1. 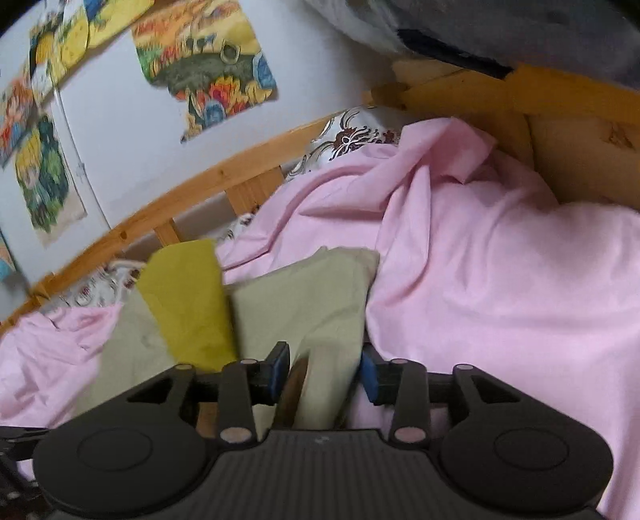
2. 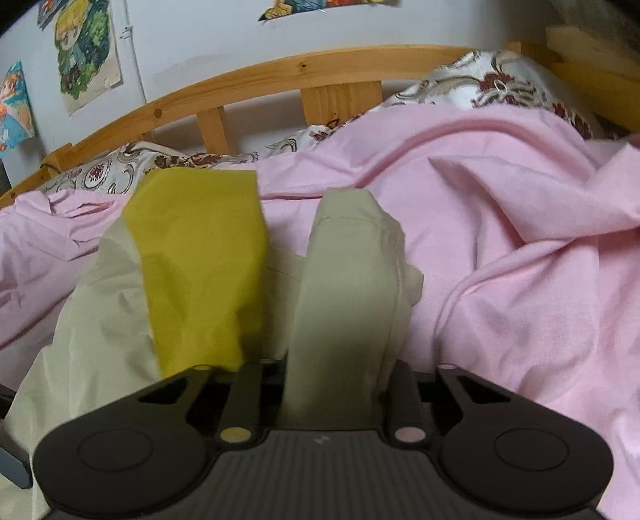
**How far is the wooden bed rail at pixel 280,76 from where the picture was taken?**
14.5 inches.

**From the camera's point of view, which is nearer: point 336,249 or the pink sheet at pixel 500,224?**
Point 336,249.

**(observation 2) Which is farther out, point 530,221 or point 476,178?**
Point 476,178.

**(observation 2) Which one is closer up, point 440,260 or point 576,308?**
Point 576,308.

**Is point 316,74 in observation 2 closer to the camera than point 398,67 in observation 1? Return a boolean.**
True

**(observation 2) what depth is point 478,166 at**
6.2 inches.

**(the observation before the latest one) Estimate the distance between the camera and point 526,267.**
6.3 inches.

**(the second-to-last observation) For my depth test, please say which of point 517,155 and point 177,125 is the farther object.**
Point 177,125.

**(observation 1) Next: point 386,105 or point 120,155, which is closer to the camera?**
Point 386,105.

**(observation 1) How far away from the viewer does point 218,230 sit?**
24.1 inches.

